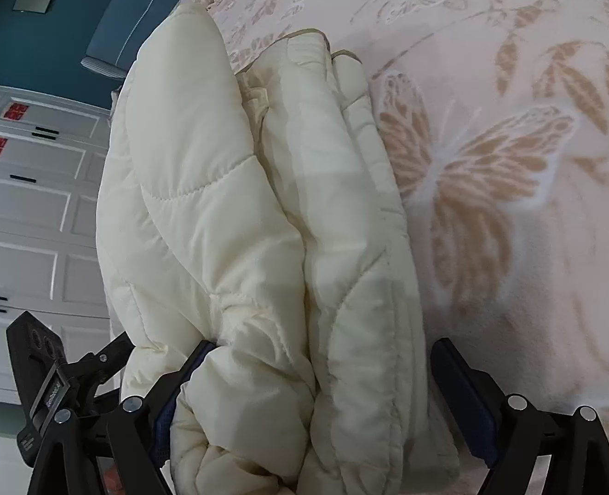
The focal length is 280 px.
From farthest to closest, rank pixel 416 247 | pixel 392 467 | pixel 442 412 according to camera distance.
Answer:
pixel 416 247, pixel 442 412, pixel 392 467

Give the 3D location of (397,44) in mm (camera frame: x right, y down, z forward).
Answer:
(56, -132, 143)

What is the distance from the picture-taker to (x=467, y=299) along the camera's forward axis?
0.09 m

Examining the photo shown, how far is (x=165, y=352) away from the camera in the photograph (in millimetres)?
108

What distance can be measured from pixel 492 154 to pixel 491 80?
0.140 ft

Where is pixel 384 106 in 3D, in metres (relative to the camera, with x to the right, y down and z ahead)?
(0.043, -0.080, 0.141)

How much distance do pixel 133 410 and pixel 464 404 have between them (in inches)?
4.09

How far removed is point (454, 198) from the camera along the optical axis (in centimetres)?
10.4

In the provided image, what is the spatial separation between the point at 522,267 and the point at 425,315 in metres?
0.04

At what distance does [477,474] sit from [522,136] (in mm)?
140

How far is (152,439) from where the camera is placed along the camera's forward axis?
0.06 metres

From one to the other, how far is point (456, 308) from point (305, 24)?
0.985ft

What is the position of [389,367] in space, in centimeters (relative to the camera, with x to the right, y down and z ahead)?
(2.6, 3.6, 7.9)

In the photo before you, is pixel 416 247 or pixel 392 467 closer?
pixel 392 467

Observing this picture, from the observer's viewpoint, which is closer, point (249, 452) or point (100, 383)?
point (249, 452)

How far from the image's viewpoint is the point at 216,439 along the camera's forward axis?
6.8 cm

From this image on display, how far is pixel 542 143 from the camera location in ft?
0.25

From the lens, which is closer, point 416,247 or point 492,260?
point 492,260

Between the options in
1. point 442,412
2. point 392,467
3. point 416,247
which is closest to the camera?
point 392,467

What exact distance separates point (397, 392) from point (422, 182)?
8.7cm

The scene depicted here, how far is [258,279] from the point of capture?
8.9 centimetres

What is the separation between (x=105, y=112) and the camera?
1.66 metres

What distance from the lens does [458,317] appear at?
94 millimetres
